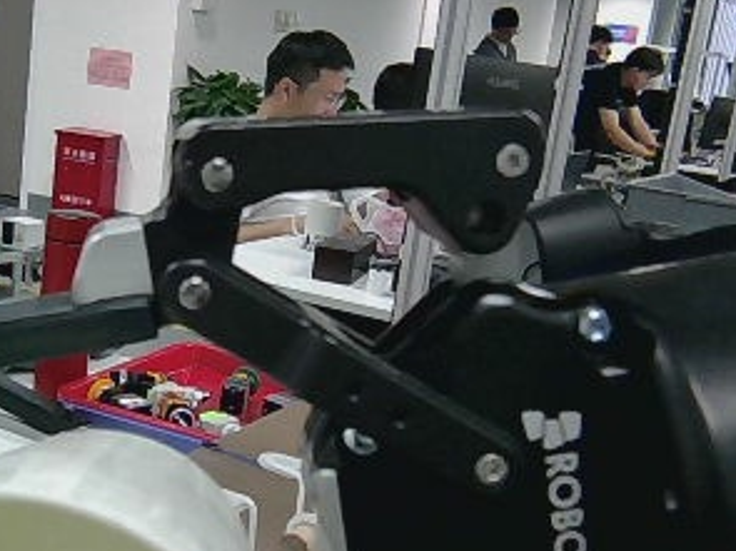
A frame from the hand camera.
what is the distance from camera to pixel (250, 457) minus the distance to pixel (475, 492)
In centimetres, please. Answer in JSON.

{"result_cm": 82.6}

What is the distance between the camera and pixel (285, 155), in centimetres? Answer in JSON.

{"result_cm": 18.5}

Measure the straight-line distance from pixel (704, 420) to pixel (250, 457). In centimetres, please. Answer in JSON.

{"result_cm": 86.2}

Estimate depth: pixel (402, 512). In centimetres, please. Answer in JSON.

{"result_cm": 19.9}

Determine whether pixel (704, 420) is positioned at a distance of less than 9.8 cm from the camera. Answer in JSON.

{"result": false}

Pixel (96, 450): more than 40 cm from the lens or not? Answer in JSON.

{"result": false}

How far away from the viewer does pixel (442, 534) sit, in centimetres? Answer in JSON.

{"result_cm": 20.0}

